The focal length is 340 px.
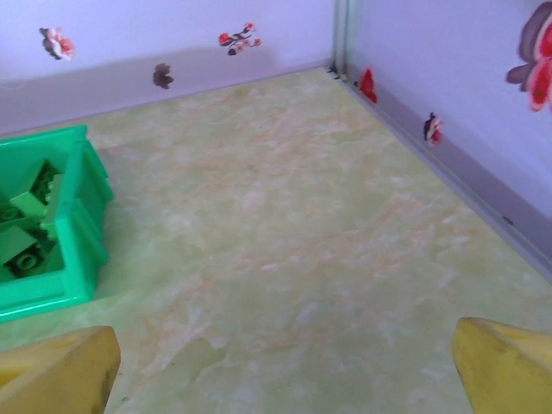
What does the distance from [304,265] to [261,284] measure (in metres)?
0.04

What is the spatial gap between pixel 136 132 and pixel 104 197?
5.66 inches

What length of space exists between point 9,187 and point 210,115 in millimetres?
259

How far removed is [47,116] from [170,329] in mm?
455

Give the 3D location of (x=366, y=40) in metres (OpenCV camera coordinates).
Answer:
(0.146, -0.278, 0.554)

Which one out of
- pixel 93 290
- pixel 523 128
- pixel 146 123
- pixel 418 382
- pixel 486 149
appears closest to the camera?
pixel 418 382

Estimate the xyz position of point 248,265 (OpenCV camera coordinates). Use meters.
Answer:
(-0.027, 0.052, 0.302)

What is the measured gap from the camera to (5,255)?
282 millimetres

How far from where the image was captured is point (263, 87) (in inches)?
21.35

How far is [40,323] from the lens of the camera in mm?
274

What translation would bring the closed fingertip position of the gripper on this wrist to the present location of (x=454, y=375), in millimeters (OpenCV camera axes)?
(118, 78, 134)

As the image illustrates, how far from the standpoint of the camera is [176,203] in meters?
0.36

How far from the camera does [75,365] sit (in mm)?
77

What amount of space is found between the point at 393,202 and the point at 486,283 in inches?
4.41

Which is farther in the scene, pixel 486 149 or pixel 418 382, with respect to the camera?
pixel 486 149

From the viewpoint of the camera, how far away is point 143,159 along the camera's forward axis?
1.400 ft

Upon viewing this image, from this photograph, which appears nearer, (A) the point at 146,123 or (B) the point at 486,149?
(B) the point at 486,149

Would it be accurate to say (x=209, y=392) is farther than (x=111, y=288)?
No

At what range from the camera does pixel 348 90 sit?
52.2 cm

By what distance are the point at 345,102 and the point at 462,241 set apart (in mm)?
275

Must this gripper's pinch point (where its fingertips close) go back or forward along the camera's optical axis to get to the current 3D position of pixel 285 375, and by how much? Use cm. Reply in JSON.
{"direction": "forward", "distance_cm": 14.1}

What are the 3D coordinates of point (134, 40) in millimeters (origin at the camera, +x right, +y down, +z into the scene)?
(-216, -250, 499)

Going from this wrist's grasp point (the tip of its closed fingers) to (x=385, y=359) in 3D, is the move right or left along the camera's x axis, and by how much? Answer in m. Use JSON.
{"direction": "right", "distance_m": 0.074}

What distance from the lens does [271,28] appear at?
0.55m

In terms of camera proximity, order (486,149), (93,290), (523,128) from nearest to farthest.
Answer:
(93,290), (523,128), (486,149)

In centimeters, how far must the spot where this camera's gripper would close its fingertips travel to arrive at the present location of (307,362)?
16.5

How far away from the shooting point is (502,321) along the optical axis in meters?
0.25
